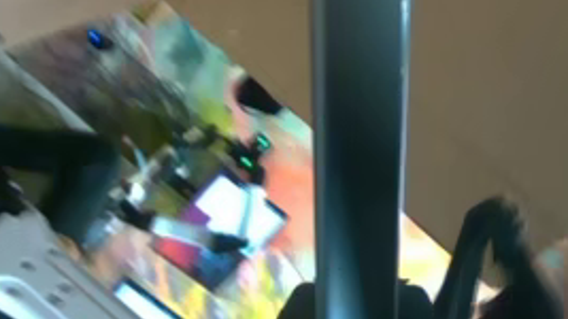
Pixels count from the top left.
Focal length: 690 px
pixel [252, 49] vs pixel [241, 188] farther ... pixel [241, 188]
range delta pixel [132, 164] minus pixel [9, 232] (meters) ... 1.8
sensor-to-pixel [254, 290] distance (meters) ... 2.8
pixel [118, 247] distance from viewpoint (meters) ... 2.8
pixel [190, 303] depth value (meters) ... 2.8
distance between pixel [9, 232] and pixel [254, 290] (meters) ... 2.3
